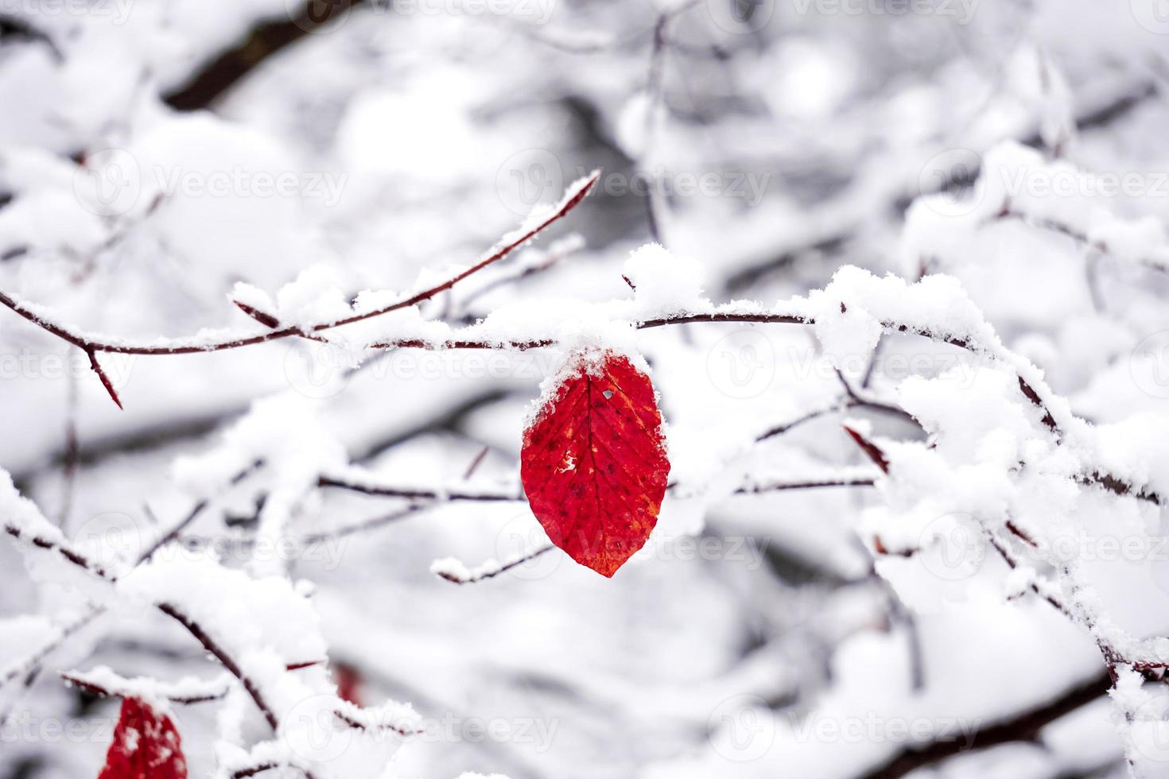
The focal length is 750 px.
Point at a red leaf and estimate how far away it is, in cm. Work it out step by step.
Position in the image: (597, 463)
Edge pixels: (595, 570), (602, 355)
Size in the image = √((602 − 595)² + (570 − 355)²) = 215 px
Real size ≈ 6.2 cm
Distance = focal length × real size ÷ size in the image = 750 × 6.2 ÷ 215 = 21.6 cm
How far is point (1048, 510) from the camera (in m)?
0.238
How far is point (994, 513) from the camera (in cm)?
23.4
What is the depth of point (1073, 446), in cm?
24.2
